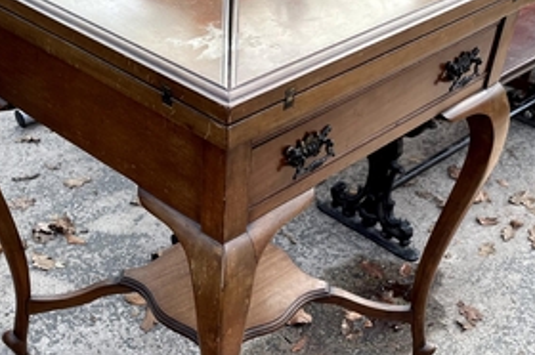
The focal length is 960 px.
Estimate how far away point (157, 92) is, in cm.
98.7
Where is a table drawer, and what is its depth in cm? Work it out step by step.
Position in the image: (369, 119)
Edge pixels: (251, 186), (495, 35)
Size in the image = √((495 − 251)² + (186 − 35)²) = 287 px
Physical size ≈ 34.2 cm
Depth = focal length × physical size ÷ size in the image = 960 × 34.2 ÷ 287 = 114.4 cm
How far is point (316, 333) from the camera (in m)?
1.832
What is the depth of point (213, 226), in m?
1.038
